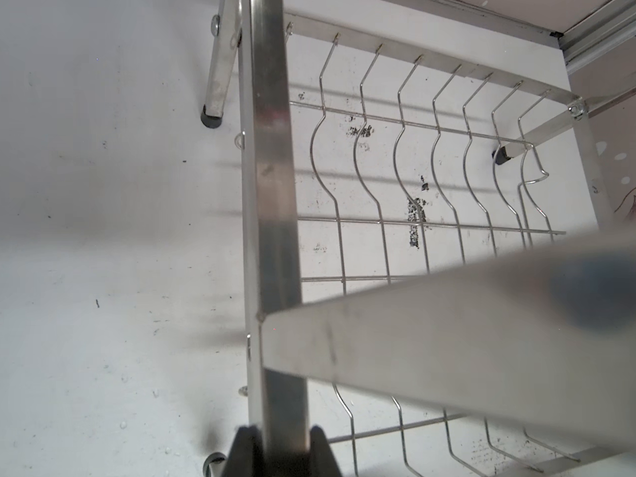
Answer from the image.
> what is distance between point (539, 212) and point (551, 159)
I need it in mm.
approx. 74 millimeters
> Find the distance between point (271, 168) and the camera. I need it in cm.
approx. 9.7 centimeters
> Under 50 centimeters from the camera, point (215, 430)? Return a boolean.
true
